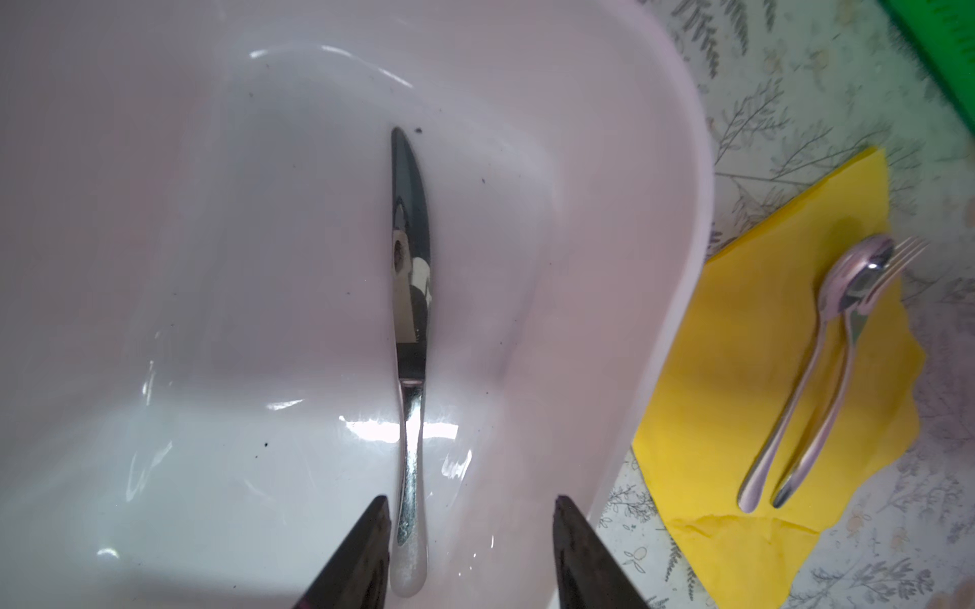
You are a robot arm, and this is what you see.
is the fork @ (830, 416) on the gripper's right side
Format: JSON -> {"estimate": true}
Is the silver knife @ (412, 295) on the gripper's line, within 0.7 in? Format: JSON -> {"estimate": false}
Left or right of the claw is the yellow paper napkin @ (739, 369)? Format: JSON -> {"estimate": "right"}
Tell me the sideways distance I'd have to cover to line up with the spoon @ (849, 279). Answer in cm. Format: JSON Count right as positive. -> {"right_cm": 20.6}
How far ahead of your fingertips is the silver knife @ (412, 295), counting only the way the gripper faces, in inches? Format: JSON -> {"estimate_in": 2.6}
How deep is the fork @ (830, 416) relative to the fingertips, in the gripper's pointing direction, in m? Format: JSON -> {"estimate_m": 0.095}
